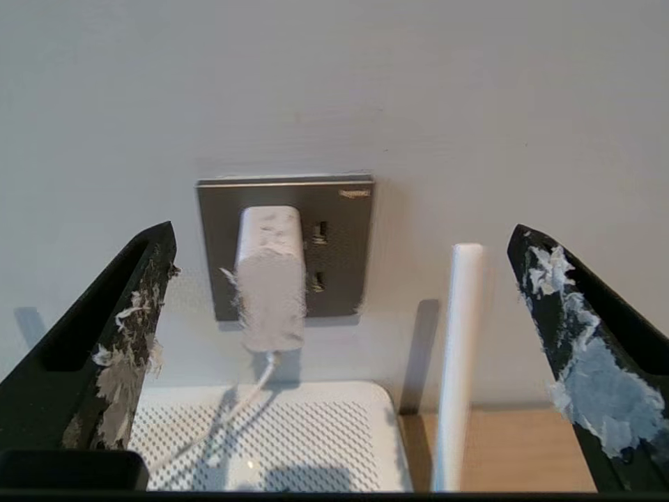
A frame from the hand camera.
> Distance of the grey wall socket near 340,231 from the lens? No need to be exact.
It's 0.24 m away.
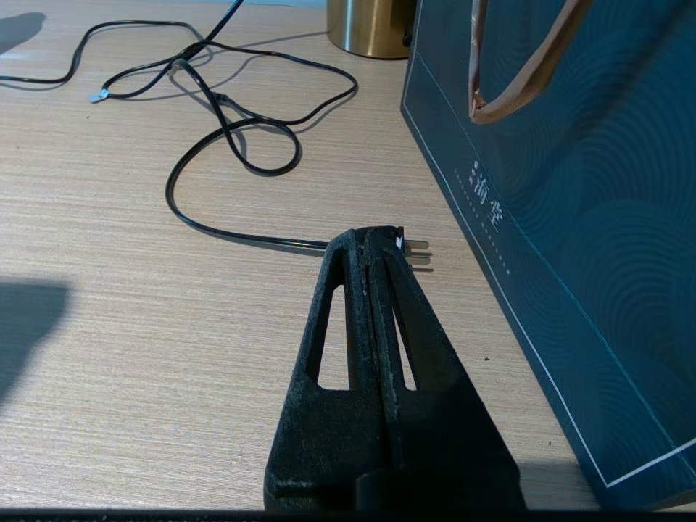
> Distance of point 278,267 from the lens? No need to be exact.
It's 0.28 m away.
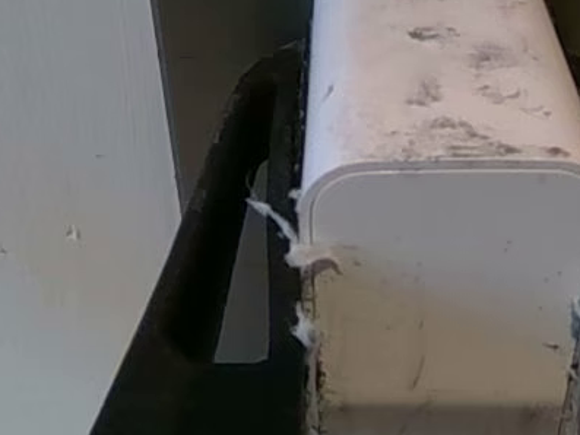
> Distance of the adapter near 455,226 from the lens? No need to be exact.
It's 0.09 m away.
